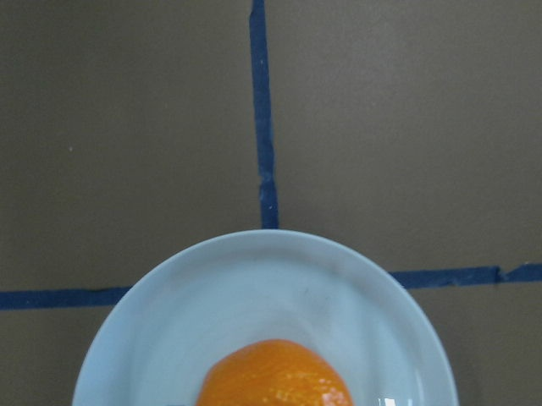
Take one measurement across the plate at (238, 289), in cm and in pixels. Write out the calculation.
Actual size ~ 15.9 cm
Edges: (107, 318), (426, 318)
Size in pixels = 426 - 107 = 319 px
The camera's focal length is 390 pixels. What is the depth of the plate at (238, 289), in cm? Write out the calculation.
Depth = focal length * actual size / size in pixels = 390 * 15.9 / 319 = 19.4 cm
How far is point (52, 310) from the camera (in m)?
0.214
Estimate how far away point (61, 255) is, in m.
0.218
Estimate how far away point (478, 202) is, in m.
0.227
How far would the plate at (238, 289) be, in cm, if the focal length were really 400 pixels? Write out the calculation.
Depth = focal length * actual size / size in pixels = 400 * 15.9 / 319 = 19.9 cm
